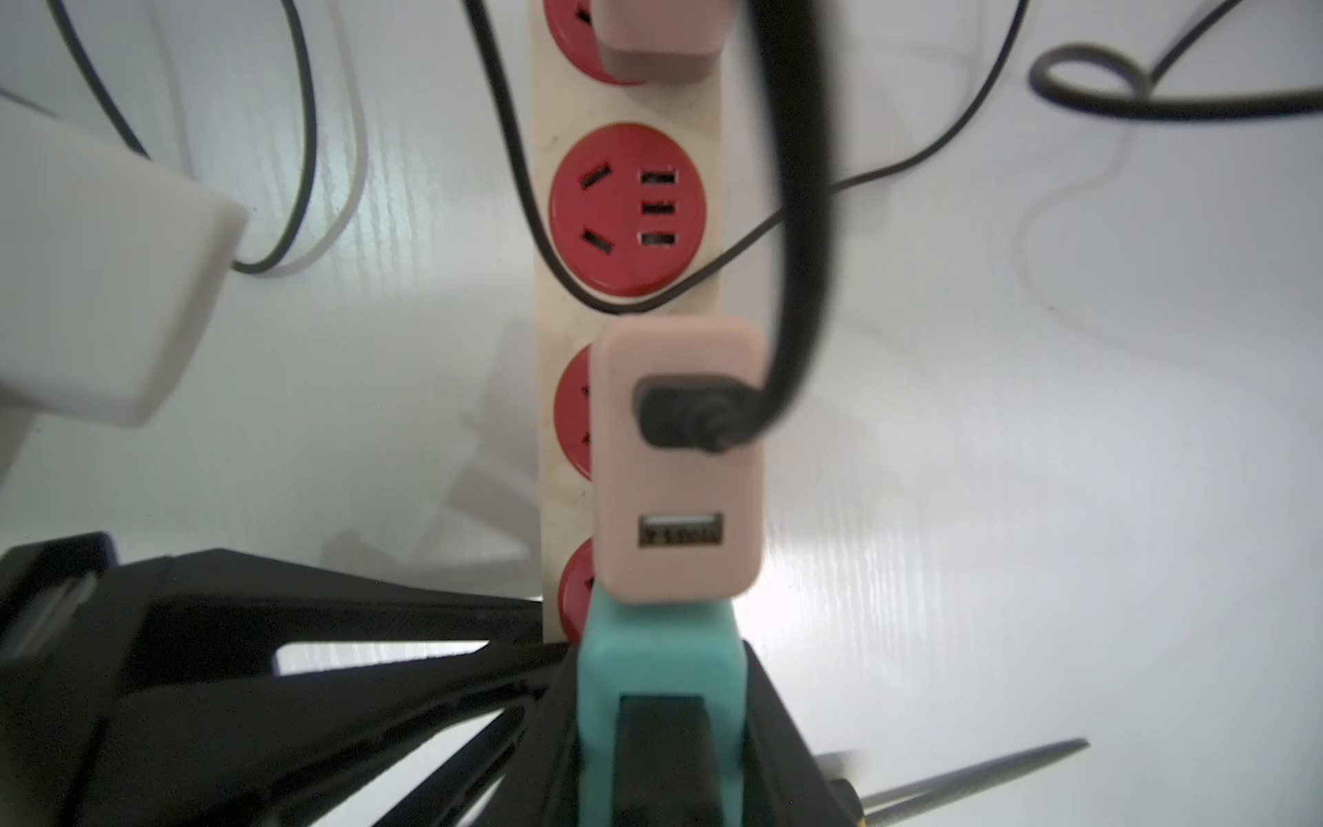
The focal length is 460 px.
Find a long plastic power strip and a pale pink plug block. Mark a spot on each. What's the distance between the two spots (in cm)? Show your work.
Long plastic power strip: at (581, 105), depth ≈ 8.5 cm
Pale pink plug block: at (659, 38), depth ≈ 7.3 cm
Offset in the image plane ≈ 1.4 cm
Depth offset = 8.5 − 7.3 = 1.2 cm
Distance = √(offset in the image plane² + depth offset²) = √(1.4² + 1.2²) = 1.8 cm
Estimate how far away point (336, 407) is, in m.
0.133
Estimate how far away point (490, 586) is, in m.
0.139
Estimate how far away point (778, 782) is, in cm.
6.1
